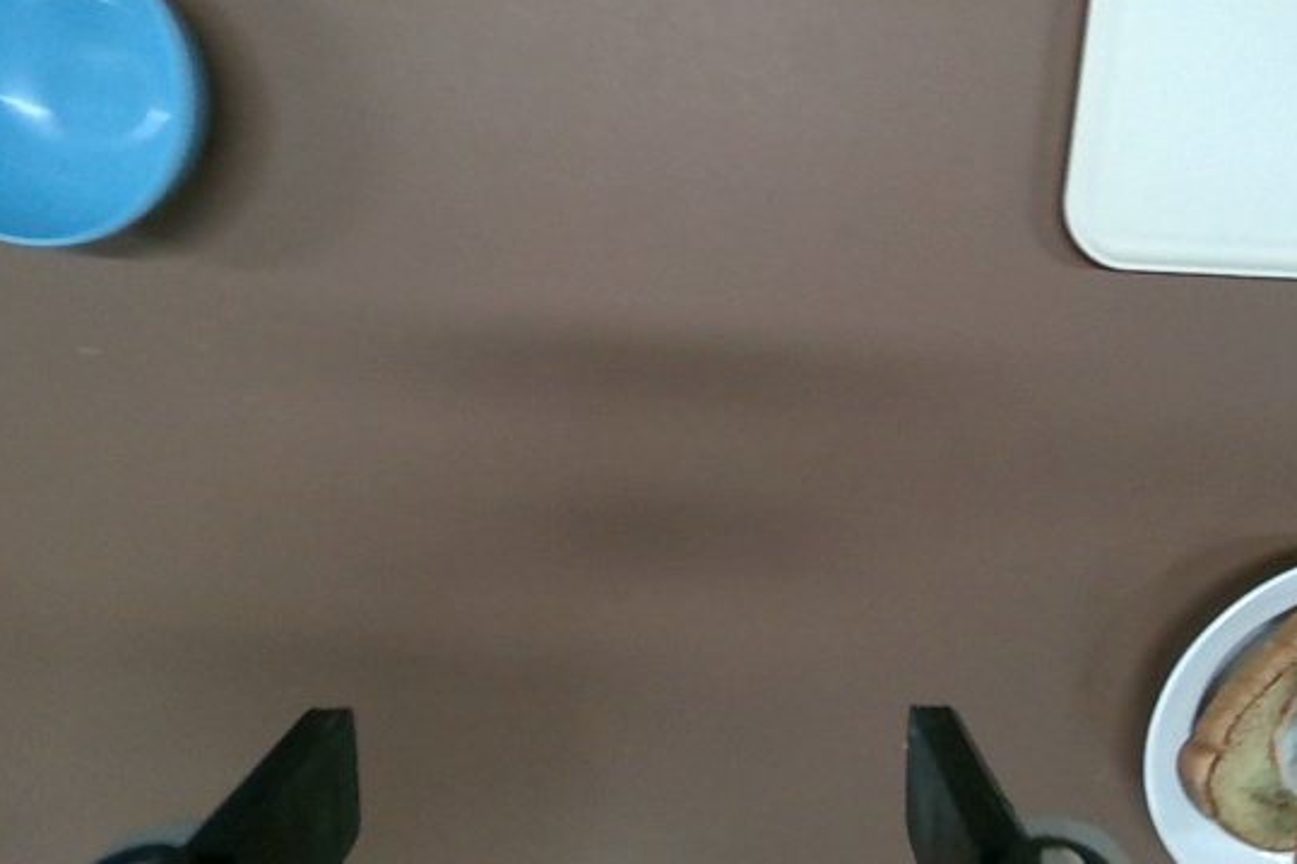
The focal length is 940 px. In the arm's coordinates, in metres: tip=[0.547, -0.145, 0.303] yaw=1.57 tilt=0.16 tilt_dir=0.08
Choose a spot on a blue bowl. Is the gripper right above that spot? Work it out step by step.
Blue bowl: at (56, 68)
Where the gripper would land: (663, 347)
Offset right in the picture ≈ -0.265 m
Offset up in the picture ≈ 0.136 m
Picture right, in the arm's axes = (cos(yaw), sin(yaw)) = (cos(1.57), sin(1.57)) = (0.001, 1.000)
Picture up, in the arm's axes = (-sin(yaw), cos(yaw)) = (-1.000, 0.001)
Move = offset right × picture right + offset up × picture up = -0.265 × (0.001, 1.000) + 0.136 × (-1.000, 0.001) = (-0.136, -0.265) m
Target = tip + move = (0.547, -0.145) + (-0.136, -0.265) = (0.411, -0.410) m
Distance to move = √((-0.136)² + (-0.265)²) = 0.298 m
Lined up (within 0.02 m)? 0.298 ≥ 0.02, so no
